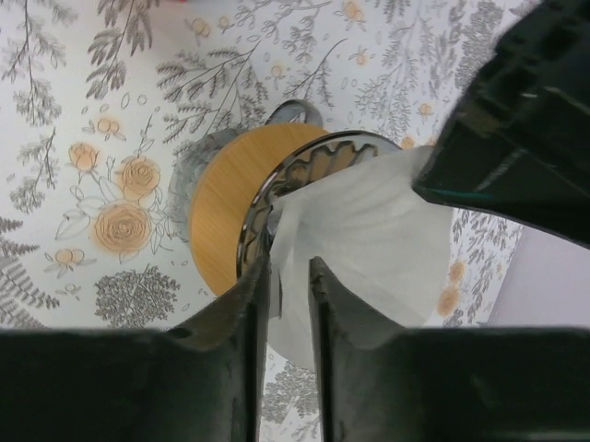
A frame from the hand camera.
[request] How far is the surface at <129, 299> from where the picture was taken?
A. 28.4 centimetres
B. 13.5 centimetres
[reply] A.
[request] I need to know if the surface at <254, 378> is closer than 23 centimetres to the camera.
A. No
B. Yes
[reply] B.
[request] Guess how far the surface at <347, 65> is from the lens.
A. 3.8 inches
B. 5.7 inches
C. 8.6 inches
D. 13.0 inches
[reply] D.
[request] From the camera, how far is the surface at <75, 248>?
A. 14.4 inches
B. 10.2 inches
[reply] B.
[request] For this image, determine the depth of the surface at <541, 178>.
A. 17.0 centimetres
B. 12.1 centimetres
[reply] B.
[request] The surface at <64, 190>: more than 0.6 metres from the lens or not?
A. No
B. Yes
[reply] A.
